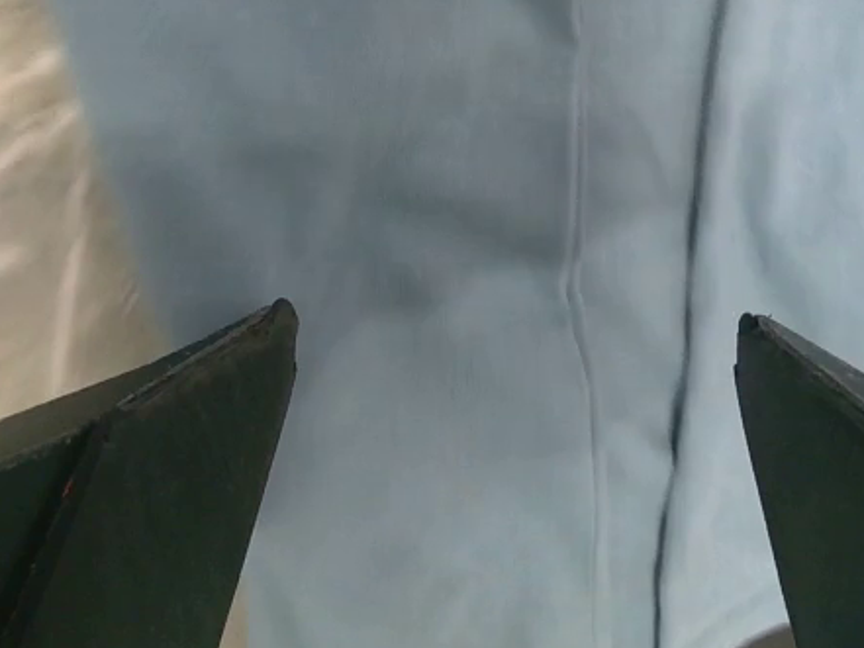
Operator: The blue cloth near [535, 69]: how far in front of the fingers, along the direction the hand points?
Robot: 2.5 inches
